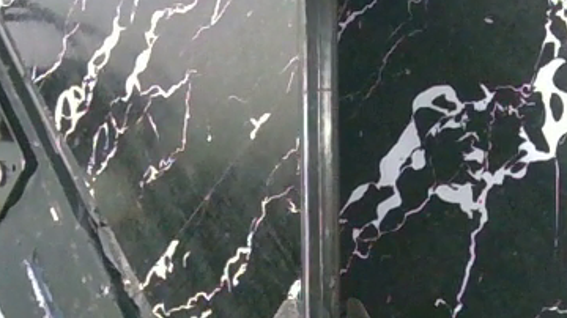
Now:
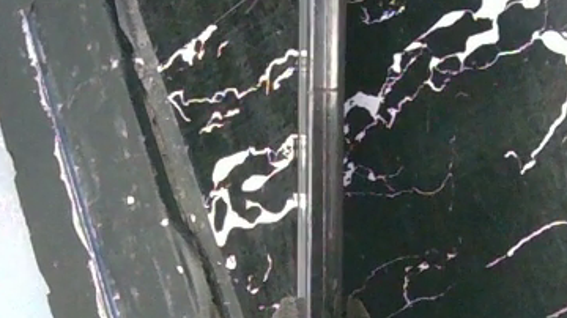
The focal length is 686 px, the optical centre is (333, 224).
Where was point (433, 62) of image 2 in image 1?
[355, 233]
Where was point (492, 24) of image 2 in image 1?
[393, 190]
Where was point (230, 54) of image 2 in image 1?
[193, 262]
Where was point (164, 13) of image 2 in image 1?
[135, 238]
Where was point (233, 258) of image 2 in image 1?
out of view
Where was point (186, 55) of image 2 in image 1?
[159, 271]
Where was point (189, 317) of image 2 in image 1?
out of view
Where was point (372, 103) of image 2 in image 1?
hidden
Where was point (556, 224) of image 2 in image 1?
out of view
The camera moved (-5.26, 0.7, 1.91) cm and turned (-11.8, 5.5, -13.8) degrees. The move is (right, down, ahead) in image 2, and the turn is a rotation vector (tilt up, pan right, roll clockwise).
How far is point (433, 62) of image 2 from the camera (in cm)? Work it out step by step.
In image 1: (355, 233)
Lens distortion: small
Corrected for the turn = (355, 233) rotated by (11.8, -5.5, 13.8) degrees = (304, 88)
Disparity in x = 304 − 433 = -129 px
Pixels from centre = 304 − 333 = -29 px
Depth = (focal length × move right − pixels from centre × move ahead) / disparity = (686 × (-5.26) − (-29) × 1.91) / (-129) = (-3608.36 − (-55.39)) / (-129) = -3552.97 / (-129) = 27.5 cm
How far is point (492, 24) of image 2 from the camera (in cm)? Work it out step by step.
In image 1: (393, 190)
Lens distortion: small
Corrected for the turn = (393, 190) rotated by (11.8, -5.5, 13.8) degrees = (352, 55)
Disparity in x = 352 − 492 = -140 px
Pixels from centre = 352 − 333 = 19 px
Depth = (focal length × move right − pixels from centre × move ahead) / disparity = (686 × (-5.26) − 19 × 1.91) / (-140) = (-3608.36 − 36.29) / (-140) = -3644.65 / (-140) = 26.0 cm
